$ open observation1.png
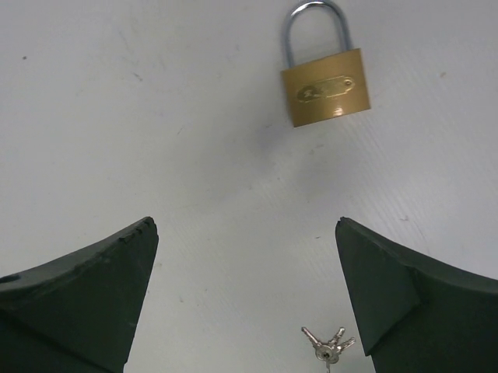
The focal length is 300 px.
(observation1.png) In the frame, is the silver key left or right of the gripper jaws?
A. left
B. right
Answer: B
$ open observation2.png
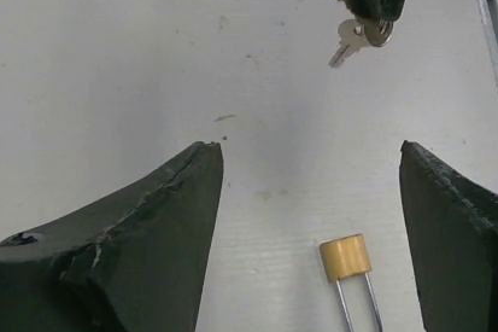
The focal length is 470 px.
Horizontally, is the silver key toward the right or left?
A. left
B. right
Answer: B
